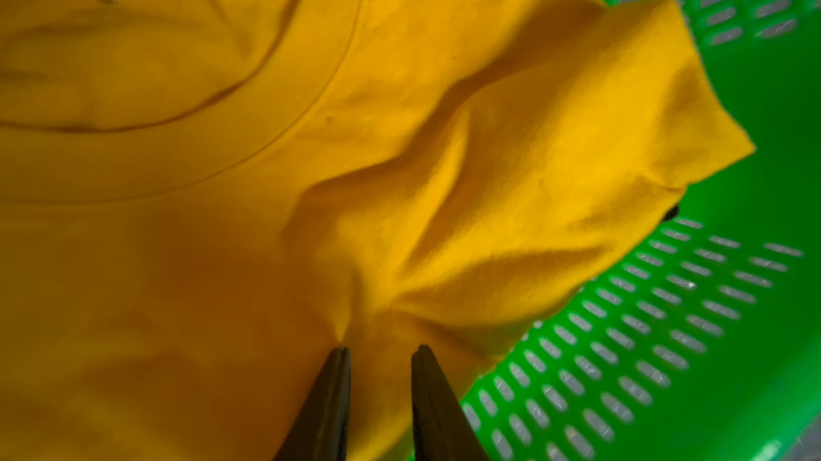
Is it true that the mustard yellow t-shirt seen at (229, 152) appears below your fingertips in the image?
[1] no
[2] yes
1
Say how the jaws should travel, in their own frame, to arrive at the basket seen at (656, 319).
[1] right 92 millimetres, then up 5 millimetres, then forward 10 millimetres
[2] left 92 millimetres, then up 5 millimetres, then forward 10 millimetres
1
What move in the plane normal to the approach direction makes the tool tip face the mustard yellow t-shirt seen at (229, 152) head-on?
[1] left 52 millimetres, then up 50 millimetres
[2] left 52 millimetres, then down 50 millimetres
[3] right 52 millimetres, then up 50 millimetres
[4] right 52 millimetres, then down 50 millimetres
1
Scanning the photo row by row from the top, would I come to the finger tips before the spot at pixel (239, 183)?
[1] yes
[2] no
2
